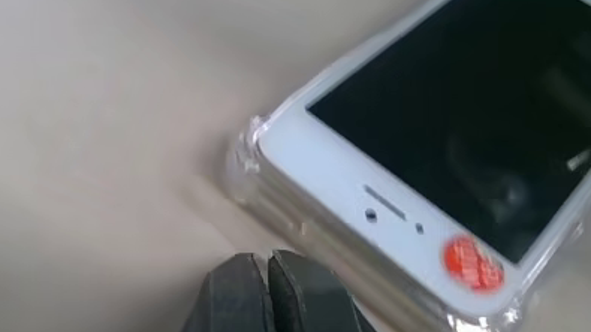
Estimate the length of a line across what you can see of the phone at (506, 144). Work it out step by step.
Real size ≈ 5.7 cm
Opposite edges: (376, 37), (586, 210)
Size in pixels = √((586 − 376)² + (210 − 37)²) = 272 px
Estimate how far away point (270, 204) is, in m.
0.111
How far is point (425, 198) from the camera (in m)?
0.111
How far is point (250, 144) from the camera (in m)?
0.111
